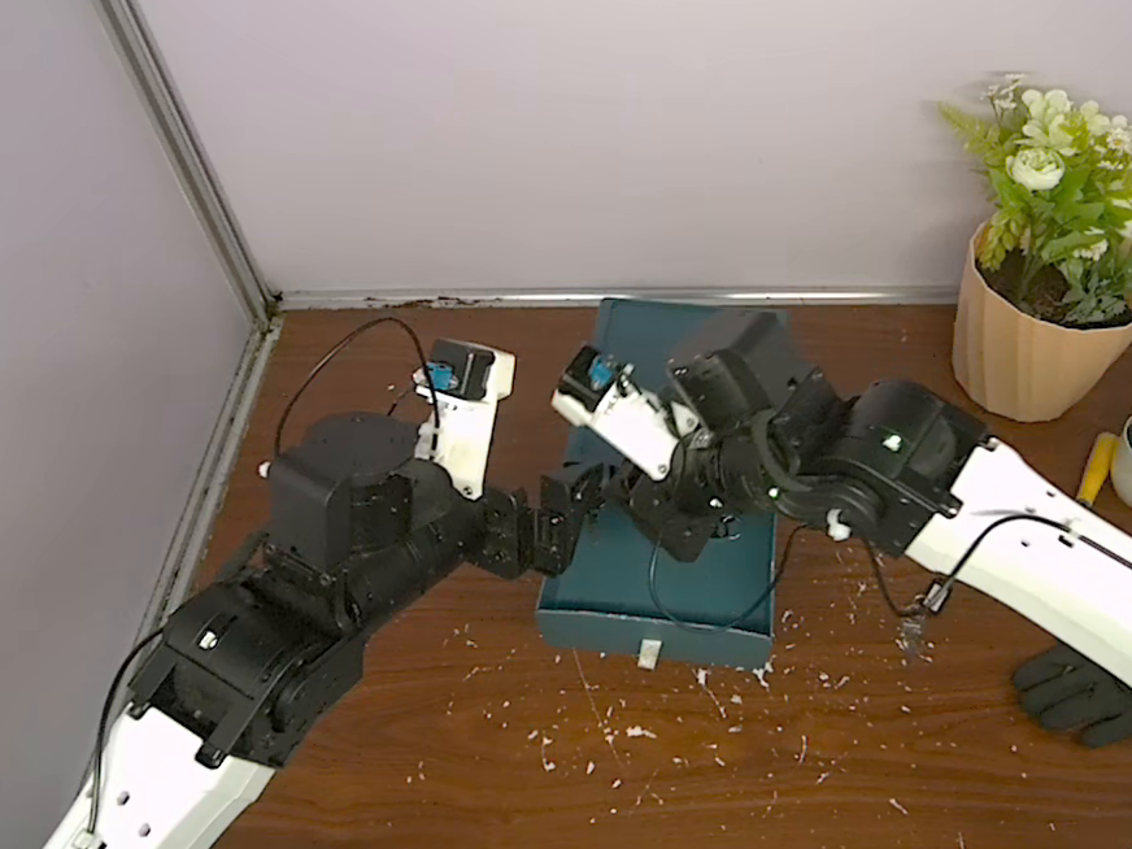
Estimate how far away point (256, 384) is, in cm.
118.7
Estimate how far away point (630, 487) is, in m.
0.59
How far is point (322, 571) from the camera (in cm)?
46.9
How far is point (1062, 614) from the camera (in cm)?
46.3
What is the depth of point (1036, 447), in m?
1.09
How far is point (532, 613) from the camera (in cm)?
72.8
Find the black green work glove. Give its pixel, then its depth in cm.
(1059, 678), 89.4 cm
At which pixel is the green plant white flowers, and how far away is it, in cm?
(1071, 183), 91.4 cm
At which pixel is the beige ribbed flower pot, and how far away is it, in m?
(1015, 365), 1.016 m
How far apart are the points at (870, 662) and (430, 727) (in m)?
0.43
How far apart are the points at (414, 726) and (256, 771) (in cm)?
45.9
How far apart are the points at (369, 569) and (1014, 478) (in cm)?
34.3
